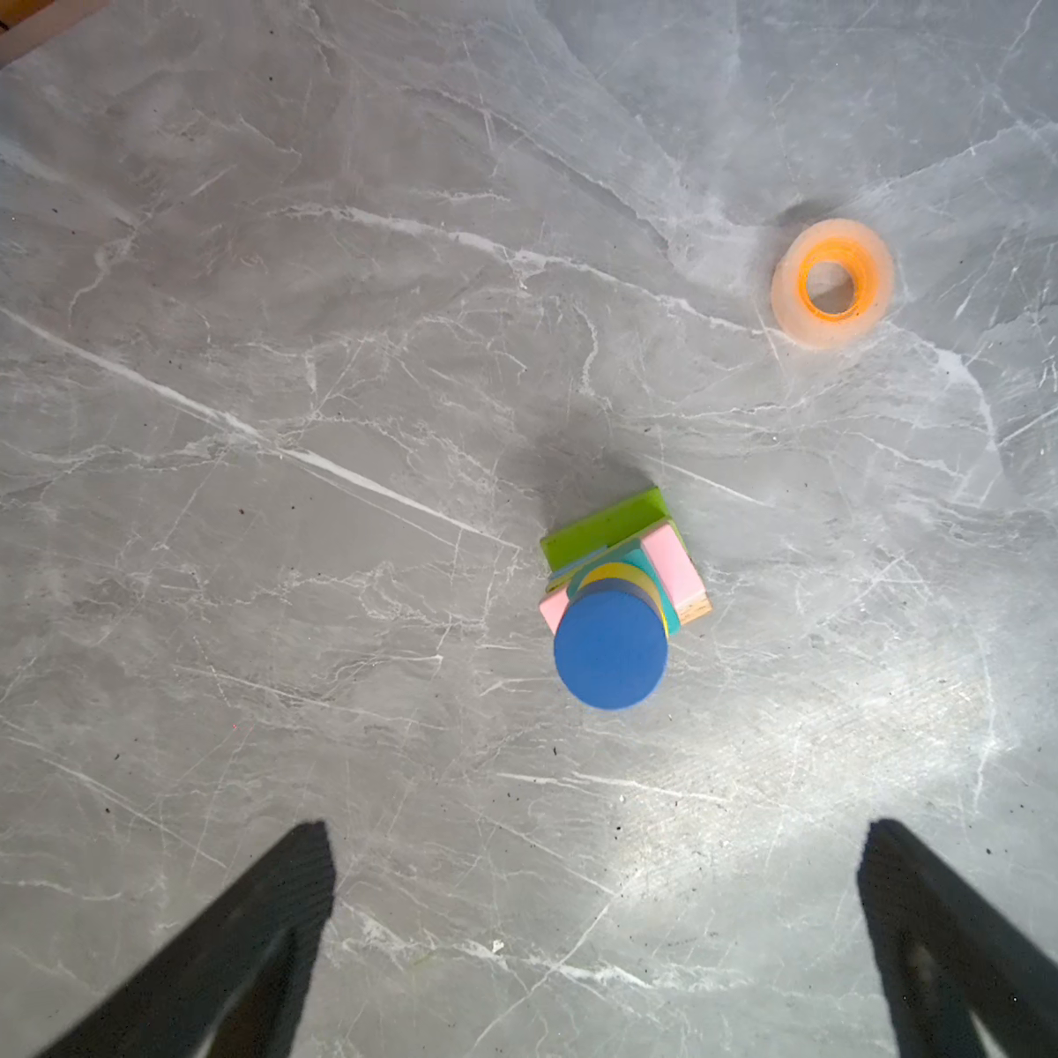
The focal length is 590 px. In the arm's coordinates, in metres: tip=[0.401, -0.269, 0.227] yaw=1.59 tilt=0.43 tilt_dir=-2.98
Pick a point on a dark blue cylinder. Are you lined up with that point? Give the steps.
Dark blue cylinder: pixel (611, 649)
Where the gripper would land: (607, 716)
Offset right in the picture ≈ 0.001 m
Offset up in the picture ≈ 0.017 m
Picture right, in the arm's axes = (cos(yaw), sin(yaw)) = (cos(1.59), sin(1.59)) = (-0.019, 1.000)
Picture up, in the arm's axes = (-sin(yaw), cos(yaw)) = (-1.000, -0.019)
Move = offset right × picture right + offset up × picture up = 0.001 × (-0.019, 1.000) + 0.017 × (-1.000, -0.019) = (-0.017, 0.001) m
New position = tip + move = (0.401, -0.269) + (-0.017, 0.001) = (0.384, -0.268) m
Length of the move = √((-0.017)² + 0.001²) = 0.017 m
Lined up (within 0.02 m)? 0.017 < 0.02, so yes
